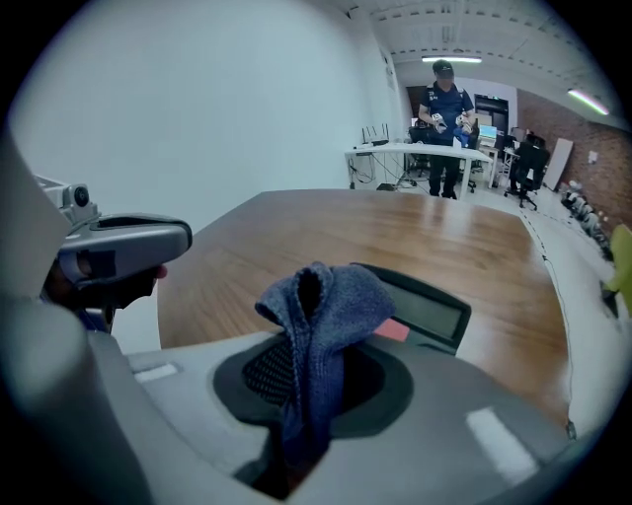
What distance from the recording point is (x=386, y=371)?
49mm

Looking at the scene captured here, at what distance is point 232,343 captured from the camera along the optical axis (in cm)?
6.6

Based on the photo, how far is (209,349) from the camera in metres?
0.056

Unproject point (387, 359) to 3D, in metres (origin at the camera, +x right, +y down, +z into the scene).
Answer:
(0.033, 0.050, 0.056)

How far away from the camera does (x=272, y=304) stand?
3.26 inches

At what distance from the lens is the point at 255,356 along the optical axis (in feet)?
0.194

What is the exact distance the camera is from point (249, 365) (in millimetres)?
54

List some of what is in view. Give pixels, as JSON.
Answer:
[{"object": "cloth", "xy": [321, 316]}]

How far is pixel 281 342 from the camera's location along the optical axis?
3.00 inches

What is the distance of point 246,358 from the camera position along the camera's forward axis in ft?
0.185
